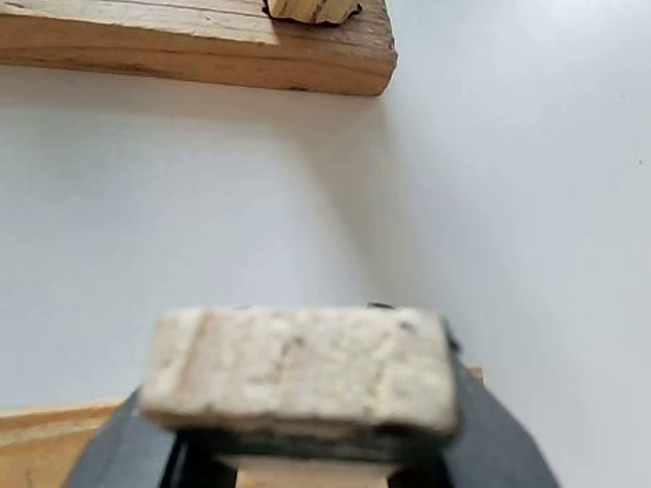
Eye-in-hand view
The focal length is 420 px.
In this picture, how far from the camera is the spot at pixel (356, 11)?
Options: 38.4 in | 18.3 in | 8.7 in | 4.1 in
8.7 in

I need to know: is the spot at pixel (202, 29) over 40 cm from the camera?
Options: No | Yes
No

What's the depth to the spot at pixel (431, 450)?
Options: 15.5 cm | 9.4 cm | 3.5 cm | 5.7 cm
5.7 cm

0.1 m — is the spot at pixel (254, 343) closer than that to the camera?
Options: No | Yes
Yes

